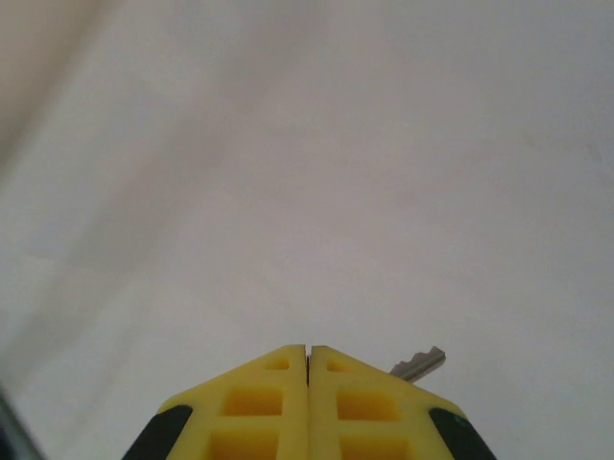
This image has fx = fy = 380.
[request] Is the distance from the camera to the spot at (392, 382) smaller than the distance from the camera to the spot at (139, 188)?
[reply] yes
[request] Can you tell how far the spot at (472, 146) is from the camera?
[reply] about 30.3 cm
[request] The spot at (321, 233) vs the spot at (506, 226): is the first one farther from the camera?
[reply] yes
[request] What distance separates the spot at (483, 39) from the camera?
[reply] about 32.6 cm
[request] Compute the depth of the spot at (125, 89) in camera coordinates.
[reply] about 51.8 cm
